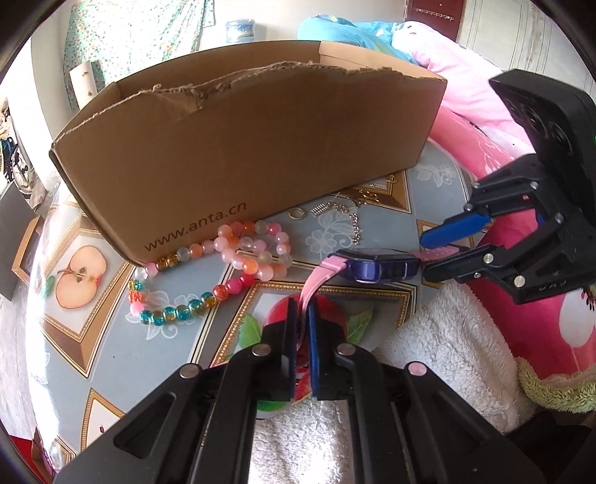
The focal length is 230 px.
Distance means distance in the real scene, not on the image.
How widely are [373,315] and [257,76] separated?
6.41 inches

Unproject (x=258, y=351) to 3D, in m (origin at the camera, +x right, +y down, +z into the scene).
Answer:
(-0.014, 0.035, 0.075)

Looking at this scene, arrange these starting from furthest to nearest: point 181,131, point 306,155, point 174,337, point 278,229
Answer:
point 278,229, point 306,155, point 174,337, point 181,131

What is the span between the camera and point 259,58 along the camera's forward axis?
0.228 m

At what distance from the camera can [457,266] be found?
128mm

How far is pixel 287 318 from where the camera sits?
9.7 cm

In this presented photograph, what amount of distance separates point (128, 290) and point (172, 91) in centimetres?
14.4

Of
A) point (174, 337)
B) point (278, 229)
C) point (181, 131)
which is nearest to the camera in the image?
point (181, 131)

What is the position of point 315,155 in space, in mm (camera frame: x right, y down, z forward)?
(13, -70, 158)

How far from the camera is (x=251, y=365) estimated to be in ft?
0.218

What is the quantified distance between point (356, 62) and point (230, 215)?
280 millimetres

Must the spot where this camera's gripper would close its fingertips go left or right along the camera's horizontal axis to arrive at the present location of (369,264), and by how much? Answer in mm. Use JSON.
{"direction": "right", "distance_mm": 42}

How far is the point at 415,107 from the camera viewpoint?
15.7 cm

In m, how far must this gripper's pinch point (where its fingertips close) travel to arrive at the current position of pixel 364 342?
0.052

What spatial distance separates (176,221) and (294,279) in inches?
3.59

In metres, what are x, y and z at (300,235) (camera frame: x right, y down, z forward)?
(0.002, -0.012, 0.179)

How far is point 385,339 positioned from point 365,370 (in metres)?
0.090

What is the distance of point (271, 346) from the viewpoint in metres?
0.080

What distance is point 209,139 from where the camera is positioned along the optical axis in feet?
0.350

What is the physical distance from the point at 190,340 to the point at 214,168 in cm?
10.9

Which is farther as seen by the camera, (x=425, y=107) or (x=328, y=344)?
(x=425, y=107)

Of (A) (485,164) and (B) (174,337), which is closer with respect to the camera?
(B) (174,337)

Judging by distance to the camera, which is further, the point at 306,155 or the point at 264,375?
the point at 306,155

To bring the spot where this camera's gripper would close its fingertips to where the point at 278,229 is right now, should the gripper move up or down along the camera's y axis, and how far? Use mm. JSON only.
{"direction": "up", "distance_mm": 51}

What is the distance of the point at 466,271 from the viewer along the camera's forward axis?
124mm

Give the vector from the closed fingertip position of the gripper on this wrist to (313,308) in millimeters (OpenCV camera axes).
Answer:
(7, -8, -25)

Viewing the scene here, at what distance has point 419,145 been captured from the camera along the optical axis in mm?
214
